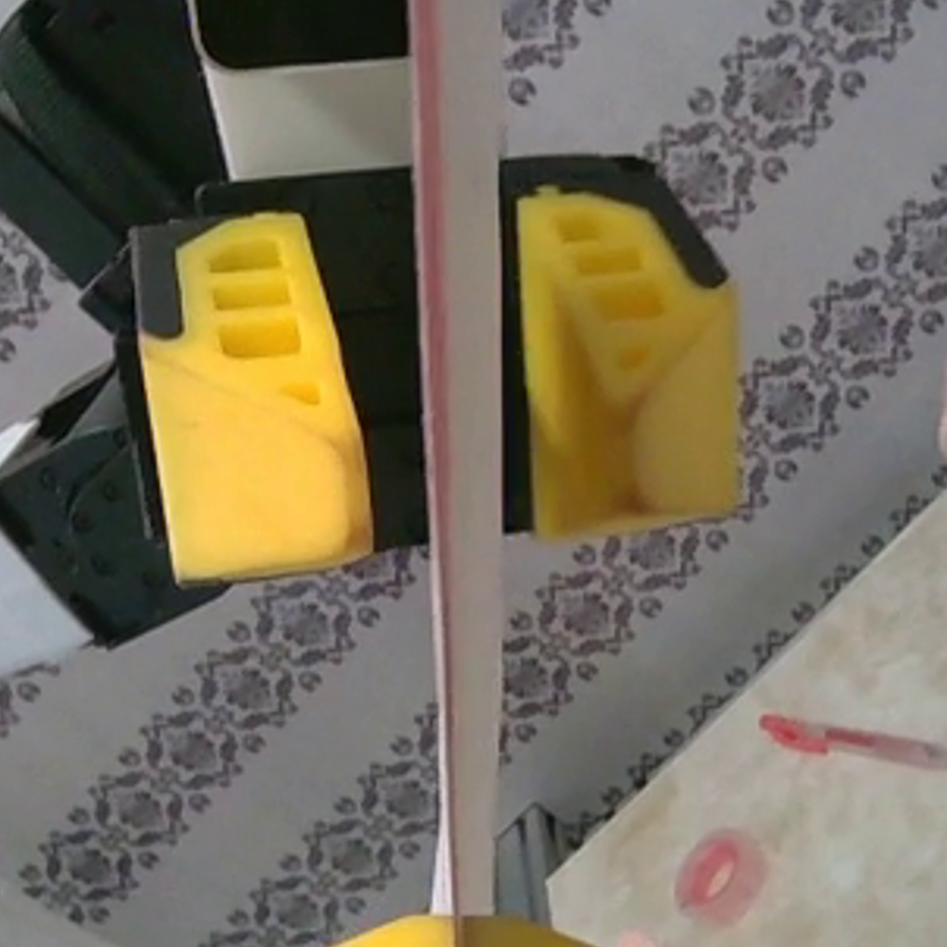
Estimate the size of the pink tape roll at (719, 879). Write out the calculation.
Actual size ≈ 4.8 cm
Edges: (696, 917), (748, 835)
Size in pixels = √((748 − 696)² + (917 − 835)²) = 97 px
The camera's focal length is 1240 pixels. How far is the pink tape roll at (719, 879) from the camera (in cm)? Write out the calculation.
Depth = focal length × actual size / size in pixels = 1240 × 4.8 / 97 = 61.4 cm
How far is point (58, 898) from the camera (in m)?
0.848
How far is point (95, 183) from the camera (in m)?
0.277
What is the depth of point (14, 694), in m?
0.787
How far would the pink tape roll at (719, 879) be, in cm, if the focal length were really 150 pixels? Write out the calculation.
Depth = focal length × actual size / size in pixels = 150 × 4.8 / 97 = 7.4 cm
